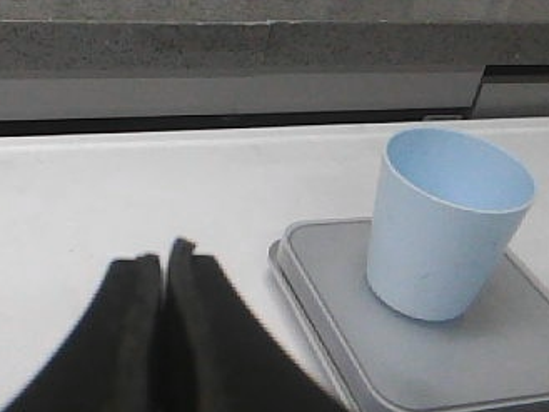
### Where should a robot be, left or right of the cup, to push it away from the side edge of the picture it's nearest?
right

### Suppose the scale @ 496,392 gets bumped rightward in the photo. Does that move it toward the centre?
no

